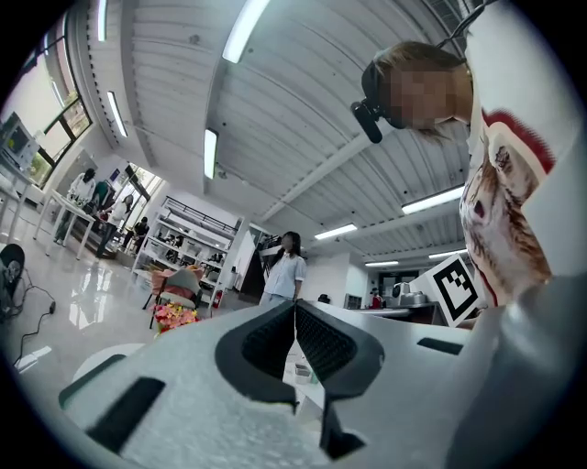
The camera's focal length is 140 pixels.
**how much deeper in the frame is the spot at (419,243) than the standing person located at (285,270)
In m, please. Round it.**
The depth of the spot at (419,243) exceeds that of the standing person located at (285,270) by 1.7 metres.

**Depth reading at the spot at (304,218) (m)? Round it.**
The image puts the spot at (304,218) at a depth of 3.8 metres.

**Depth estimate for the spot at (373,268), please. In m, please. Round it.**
From the viewpoint of this photo, the spot at (373,268) is 5.5 metres away.

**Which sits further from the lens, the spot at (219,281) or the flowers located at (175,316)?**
Depth comparison of the flowers located at (175,316) and the spot at (219,281): the farther is the spot at (219,281).

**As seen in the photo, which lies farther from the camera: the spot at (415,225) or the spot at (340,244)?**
Between the spot at (415,225) and the spot at (340,244), the greater distance from the camera belongs to the spot at (340,244).

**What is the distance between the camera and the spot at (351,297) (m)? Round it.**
Looking through the camera, the spot at (351,297) is about 4.5 metres away.

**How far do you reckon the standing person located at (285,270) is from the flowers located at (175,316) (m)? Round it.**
Measured point to point, the standing person located at (285,270) and the flowers located at (175,316) are 1.4 metres apart.

